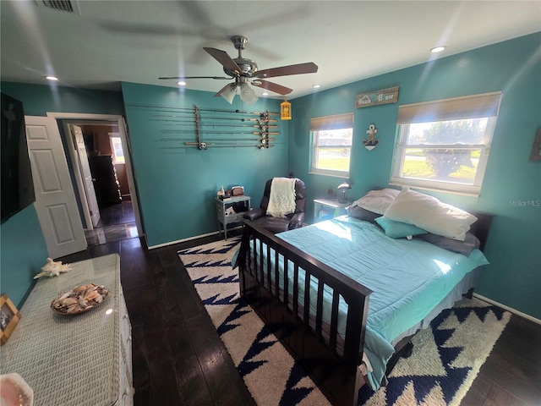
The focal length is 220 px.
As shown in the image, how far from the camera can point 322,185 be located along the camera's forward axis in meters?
3.93

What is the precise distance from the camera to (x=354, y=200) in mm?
3367

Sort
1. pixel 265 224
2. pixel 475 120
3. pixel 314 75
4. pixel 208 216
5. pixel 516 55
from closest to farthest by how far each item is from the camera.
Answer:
1. pixel 516 55
2. pixel 475 120
3. pixel 314 75
4. pixel 265 224
5. pixel 208 216

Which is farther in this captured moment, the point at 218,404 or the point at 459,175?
the point at 459,175

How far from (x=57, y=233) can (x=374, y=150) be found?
481 centimetres

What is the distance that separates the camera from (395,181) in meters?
2.88

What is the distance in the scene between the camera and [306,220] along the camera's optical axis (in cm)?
441

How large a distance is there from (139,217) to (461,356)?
178 inches

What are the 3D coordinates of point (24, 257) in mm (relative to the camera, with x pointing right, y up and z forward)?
(-1682, -372, 1481)

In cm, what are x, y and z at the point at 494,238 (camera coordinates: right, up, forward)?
(219, -34, 212)

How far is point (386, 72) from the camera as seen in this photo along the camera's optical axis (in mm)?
2705

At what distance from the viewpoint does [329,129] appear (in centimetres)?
361

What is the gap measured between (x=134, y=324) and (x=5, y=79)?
10.8ft

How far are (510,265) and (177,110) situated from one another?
4377 millimetres

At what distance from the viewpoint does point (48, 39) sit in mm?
1701

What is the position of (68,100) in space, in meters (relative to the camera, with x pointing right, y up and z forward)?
(-2.89, 1.46, 3.09)

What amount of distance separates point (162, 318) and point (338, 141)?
3.42 metres

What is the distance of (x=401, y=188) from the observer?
2.81 m

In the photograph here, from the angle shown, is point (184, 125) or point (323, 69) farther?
point (184, 125)

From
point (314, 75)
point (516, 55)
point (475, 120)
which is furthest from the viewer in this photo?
point (314, 75)

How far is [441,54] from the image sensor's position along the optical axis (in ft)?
7.18

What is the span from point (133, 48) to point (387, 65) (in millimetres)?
2630

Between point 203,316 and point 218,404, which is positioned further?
point 203,316
